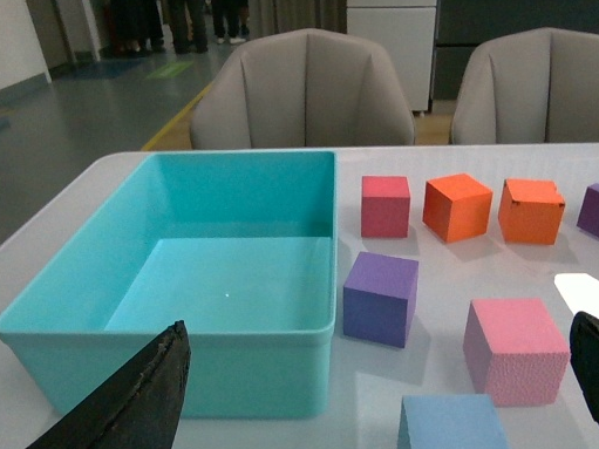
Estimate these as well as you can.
From the viewpoint of this photo, the surface at (571, 347) is 3.8 inches away.
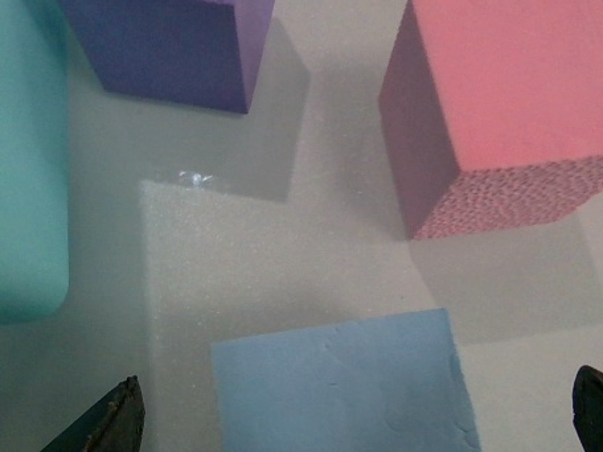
From the viewpoint of this photo, the surface at (119, 419) is 3.4 inches away.
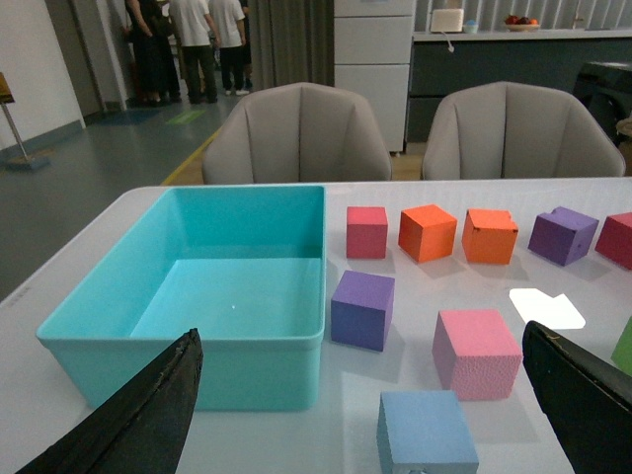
From the viewpoint of this photo, the surface at (413, 424) is 11.3 inches away.
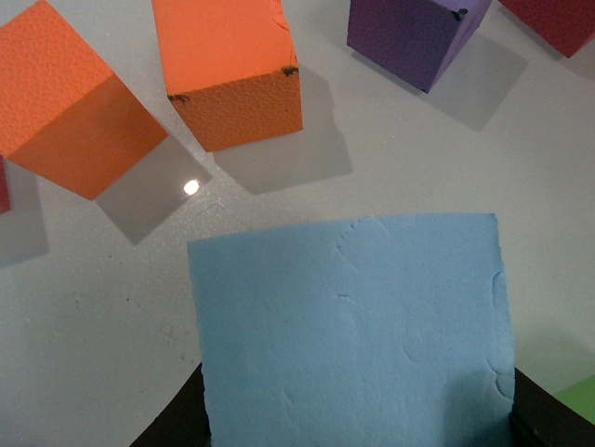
From the viewpoint of this photo, the surface at (211, 424) is 2.5 inches away.
